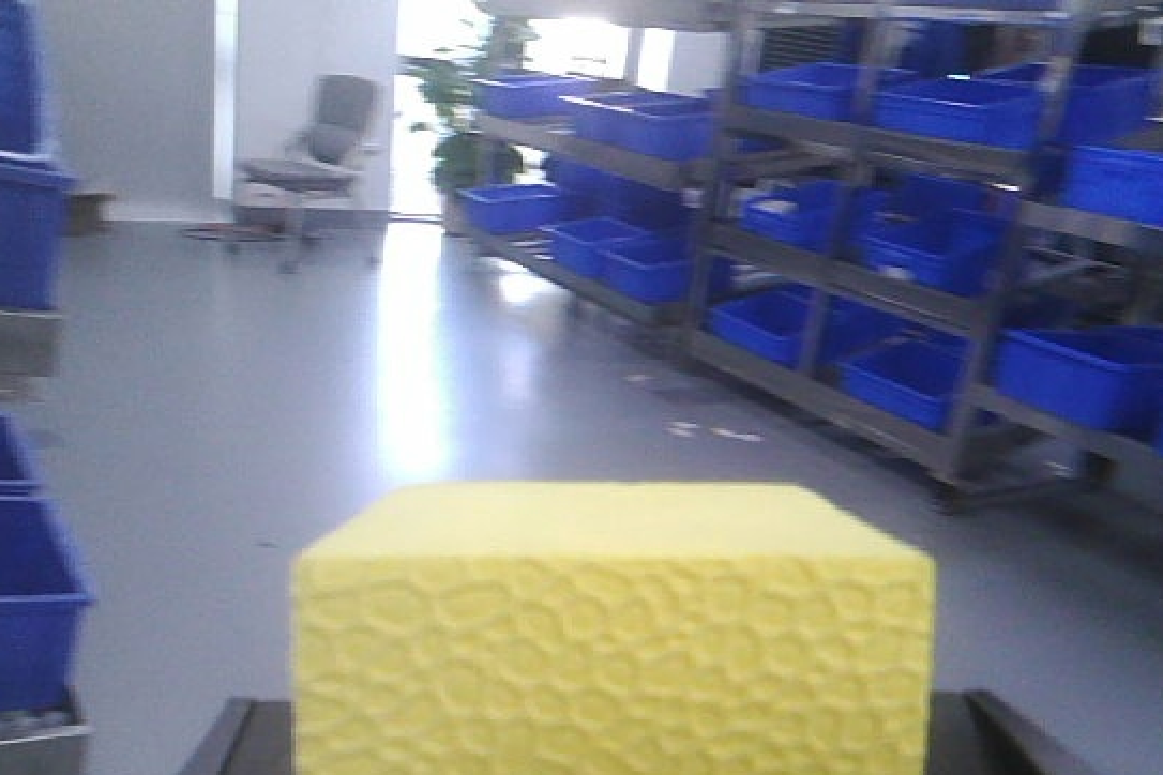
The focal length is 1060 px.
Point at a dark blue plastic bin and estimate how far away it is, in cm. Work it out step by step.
Position in the image: (22, 566)
Edges: (11, 497), (34, 709)
Size in pixels = sqrt((34 - 11)^2 + (709 - 497)^2) = 213 px
Physical size ≈ 33.6 cm
Distance from the camera = focal length * physical size / size in pixels = 1060 * 33.6 / 213 = 167.2 cm
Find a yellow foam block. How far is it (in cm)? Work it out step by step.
Position in the image: (613, 718)
Edges: (298, 755), (922, 755)
Size in pixels = 922 - 298 = 624 px
Physical size ≈ 4.9 cm
Distance from the camera = focal length * physical size / size in pixels = 1060 * 4.9 / 624 = 8.3 cm
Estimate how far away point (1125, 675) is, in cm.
229.0
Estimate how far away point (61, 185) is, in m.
0.942
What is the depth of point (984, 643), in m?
2.416
